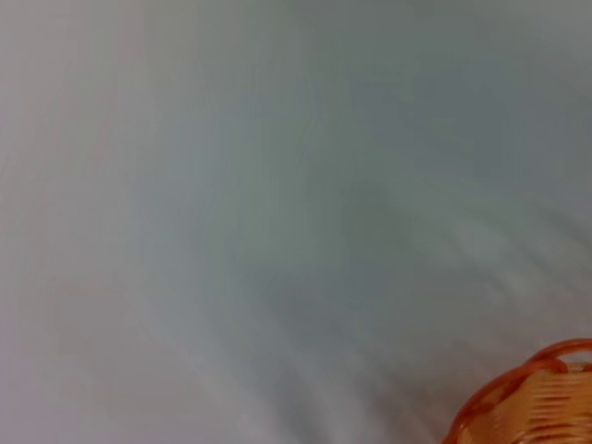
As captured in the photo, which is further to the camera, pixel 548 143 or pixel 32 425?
pixel 548 143

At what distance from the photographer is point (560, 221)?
23.0 centimetres

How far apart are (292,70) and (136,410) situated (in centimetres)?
14.9

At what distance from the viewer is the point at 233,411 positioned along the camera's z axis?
8.19 inches

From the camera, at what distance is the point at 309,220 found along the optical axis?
22.6cm

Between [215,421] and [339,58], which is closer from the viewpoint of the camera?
[215,421]

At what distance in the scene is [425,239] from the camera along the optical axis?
226mm

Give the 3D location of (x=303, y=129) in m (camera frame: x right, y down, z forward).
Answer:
(0.006, -0.039, 0.234)

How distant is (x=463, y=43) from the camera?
24.7 cm

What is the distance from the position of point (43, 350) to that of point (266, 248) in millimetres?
91

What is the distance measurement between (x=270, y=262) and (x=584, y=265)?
0.125m

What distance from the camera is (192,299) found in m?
0.217

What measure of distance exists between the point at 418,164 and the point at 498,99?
4.6 cm

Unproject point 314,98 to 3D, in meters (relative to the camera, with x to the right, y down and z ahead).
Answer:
(0.010, -0.053, 0.238)

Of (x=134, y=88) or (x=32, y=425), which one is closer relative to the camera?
(x=32, y=425)

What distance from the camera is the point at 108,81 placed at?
0.236 m

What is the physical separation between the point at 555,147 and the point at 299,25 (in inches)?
4.72

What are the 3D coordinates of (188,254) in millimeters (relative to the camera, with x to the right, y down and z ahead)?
(-40, 12, 220)

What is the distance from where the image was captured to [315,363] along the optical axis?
0.213 m

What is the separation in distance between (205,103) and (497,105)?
123 mm

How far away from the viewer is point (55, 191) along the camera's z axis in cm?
22.4
